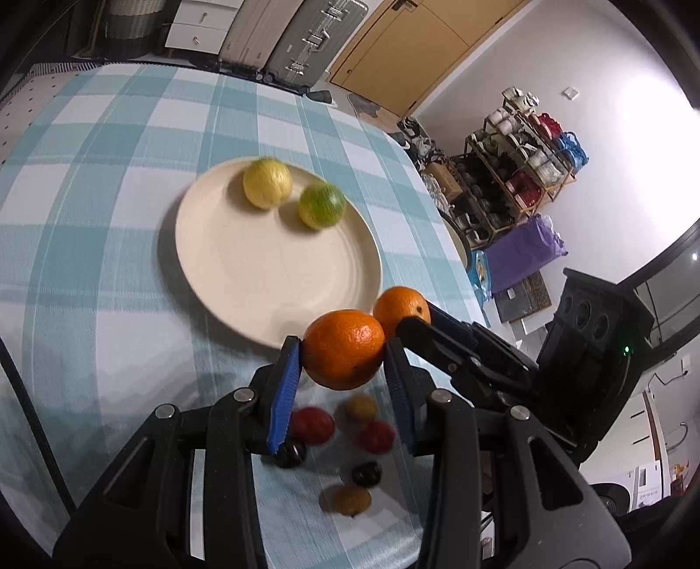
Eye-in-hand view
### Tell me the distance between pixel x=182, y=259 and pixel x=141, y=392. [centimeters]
The distance is about 10.8 centimeters.

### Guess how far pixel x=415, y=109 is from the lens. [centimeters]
244.0 centimeters.

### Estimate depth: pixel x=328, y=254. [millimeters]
300 millimeters or so.

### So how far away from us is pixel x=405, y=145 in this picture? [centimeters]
Depth: 189.4 centimeters.

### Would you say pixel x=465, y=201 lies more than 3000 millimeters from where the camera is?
no

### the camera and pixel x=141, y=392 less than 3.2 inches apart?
no

